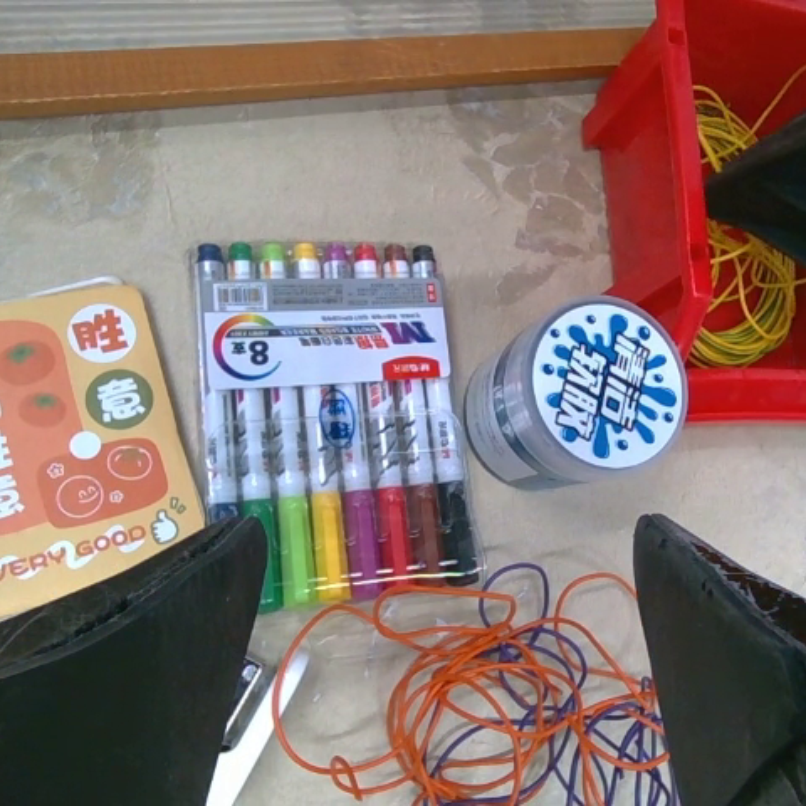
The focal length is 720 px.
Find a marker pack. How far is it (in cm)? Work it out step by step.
Location: (333, 435)
Edges: (313, 242), (351, 598)
Apparent size = sqrt((351 - 313)**2 + (598 - 242)**2) = 358 px
Real size ~ 14.0 cm
Distance from the camera = focal length * real size / apparent size = 720 * 14.0 / 358 = 28.2 cm
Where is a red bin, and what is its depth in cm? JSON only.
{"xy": [732, 46], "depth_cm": 32.0}
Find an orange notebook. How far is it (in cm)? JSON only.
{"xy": [26, 385], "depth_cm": 24.7}
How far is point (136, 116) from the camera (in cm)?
28.6
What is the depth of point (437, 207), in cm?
32.0
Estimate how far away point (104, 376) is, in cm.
25.6
